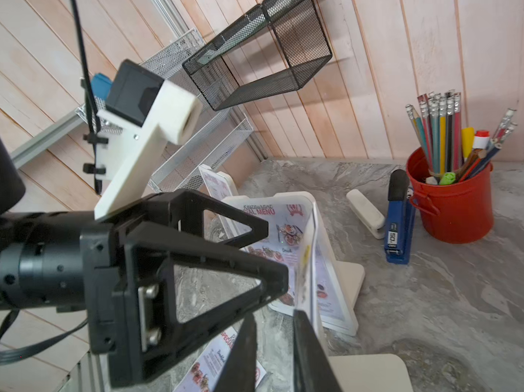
(1) To back away from the blue stapler, should the gripper move toward the right or left side of the image?
Solution: left
(2) Would a gripper entering from the left border of the photo reach the blue stapler sooner than one entering from the right border?
Solution: no
